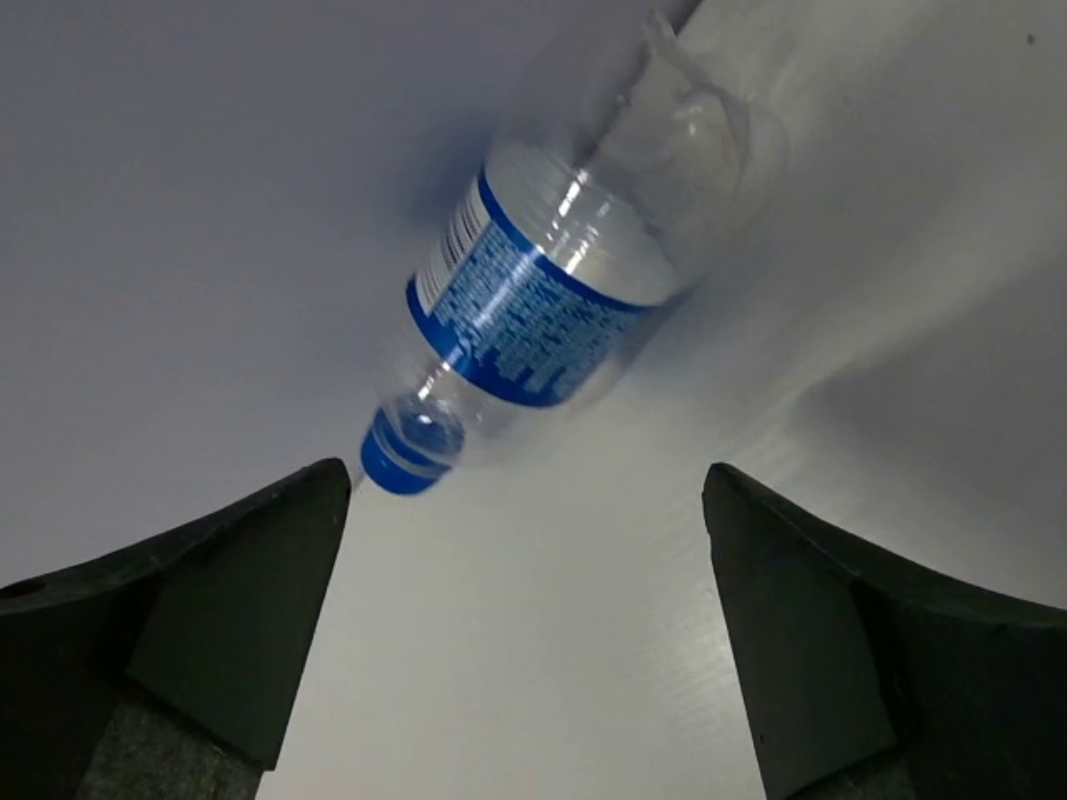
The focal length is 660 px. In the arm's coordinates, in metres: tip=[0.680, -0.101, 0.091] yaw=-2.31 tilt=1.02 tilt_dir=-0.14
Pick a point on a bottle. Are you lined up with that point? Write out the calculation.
Bottle: pixel (621, 174)
Spot straight below the gripper: (664, 447)
Offset right in the picture ≈ 0.011 m (measured parallel to the ground, though from here the point appears left of the landing spot)
Offset up in the picture ≈ 0.070 m
Picture right, in the arm's axes = (cos(yaw), sin(yaw)) = (cos(-2.31), sin(-2.31)) = (-0.674, -0.739)
Picture up, in the arm's axes = (-sin(yaw), cos(yaw)) = (0.739, -0.674)
Move = offset right × picture right + offset up × picture up = 0.011 × (-0.674, -0.739) + 0.070 × (0.739, -0.674) = (0.044, -0.055) m
New position = tip + move = (0.680, -0.101) + (0.044, -0.055) = (0.724, -0.156) m
Distance to move = √(0.044² + (-0.055)²) = 0.070 m
Lined up (within 0.02 m)? 0.070 ≥ 0.02, so no
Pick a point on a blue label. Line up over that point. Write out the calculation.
Blue label: pixel (512, 324)
Spot straight below the gripper: (664, 447)
Offset right in the picture ≈ -0.008 m
Offset up in the picture ≈ 0.035 m
Picture right, in the arm's axes = (cos(yaw), sin(yaw)) = (cos(-2.31), sin(-2.31)) = (-0.674, -0.739)
Picture up, in the arm's axes = (-sin(yaw), cos(yaw)) = (0.739, -0.674)
Move = offset right × picture right + offset up × picture up = -0.008 × (-0.674, -0.739) + 0.035 × (0.739, -0.674) = (0.031, -0.018) m
New position = tip + move = (0.680, -0.101) + (0.031, -0.018) = (0.711, -0.119) m
Distance to move = √(0.031² + (-0.018)²) = 0.036 m
Lined up before the move (within 0.02 m)? 0.036 ≥ 0.02, so no
